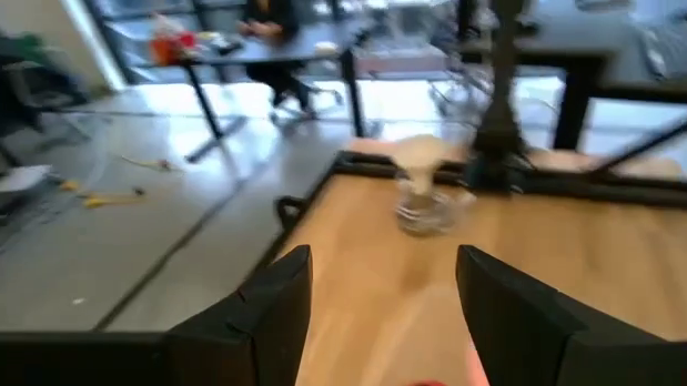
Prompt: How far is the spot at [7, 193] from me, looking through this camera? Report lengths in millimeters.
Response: The spot at [7, 193] sits about 2393 millimeters away.

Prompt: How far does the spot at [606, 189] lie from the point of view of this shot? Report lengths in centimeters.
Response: The depth is 71.5 centimeters.

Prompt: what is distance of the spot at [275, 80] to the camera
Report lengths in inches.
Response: The camera is 111.7 inches from the spot at [275, 80].

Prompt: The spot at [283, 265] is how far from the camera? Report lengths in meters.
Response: Its depth is about 0.089 meters.

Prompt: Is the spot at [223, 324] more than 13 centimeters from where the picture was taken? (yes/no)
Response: no

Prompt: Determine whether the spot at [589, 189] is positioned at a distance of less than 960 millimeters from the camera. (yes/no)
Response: yes

